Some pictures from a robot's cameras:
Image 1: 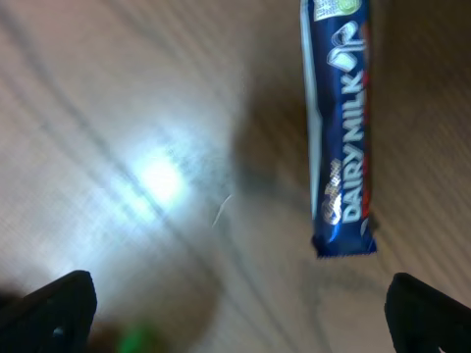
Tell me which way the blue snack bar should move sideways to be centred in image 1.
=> left
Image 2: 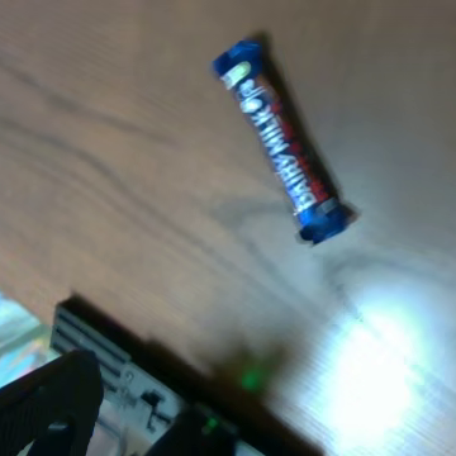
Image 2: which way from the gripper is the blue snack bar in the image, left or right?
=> right
